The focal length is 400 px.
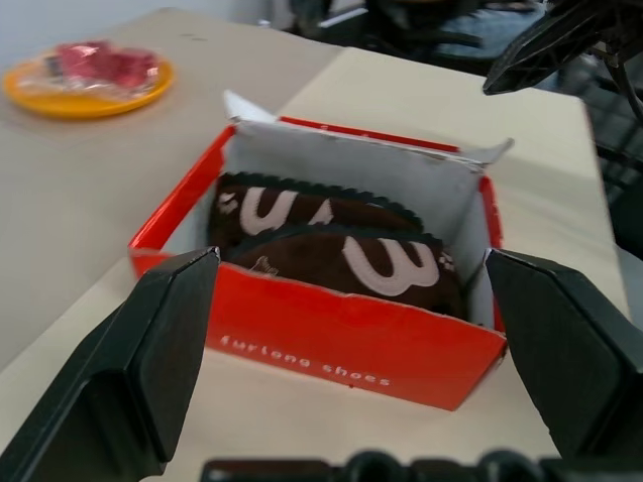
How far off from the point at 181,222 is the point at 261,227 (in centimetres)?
4.7

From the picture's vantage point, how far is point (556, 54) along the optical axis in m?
0.21

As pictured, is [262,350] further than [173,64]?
No

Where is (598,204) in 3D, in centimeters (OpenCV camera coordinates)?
(27.5, -3.7, 39.4)

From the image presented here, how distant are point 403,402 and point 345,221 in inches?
4.43

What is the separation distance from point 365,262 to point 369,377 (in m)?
0.07

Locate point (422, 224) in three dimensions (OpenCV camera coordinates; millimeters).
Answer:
(73, -12, 291)

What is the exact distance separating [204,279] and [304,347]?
0.444ft

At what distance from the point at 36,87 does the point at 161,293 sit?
0.48m

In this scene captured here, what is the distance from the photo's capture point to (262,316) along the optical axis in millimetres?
203

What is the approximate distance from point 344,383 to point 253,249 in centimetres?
9.7

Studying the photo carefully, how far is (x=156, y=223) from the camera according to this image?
21.0 cm

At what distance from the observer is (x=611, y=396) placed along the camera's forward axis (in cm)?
6.0

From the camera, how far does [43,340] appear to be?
0.808 feet

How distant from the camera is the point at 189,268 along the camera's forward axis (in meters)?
0.08

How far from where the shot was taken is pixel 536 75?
22.3 centimetres

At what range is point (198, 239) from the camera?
0.828ft

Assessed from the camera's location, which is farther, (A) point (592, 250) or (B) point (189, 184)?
(A) point (592, 250)

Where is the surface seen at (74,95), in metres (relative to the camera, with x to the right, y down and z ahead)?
(-0.272, -0.161, 0.435)

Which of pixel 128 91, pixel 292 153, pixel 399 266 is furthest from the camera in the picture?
pixel 128 91

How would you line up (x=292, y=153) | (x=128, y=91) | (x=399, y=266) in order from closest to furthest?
(x=399, y=266)
(x=292, y=153)
(x=128, y=91)

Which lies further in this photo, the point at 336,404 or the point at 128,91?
the point at 128,91

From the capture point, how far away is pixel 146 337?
63 mm
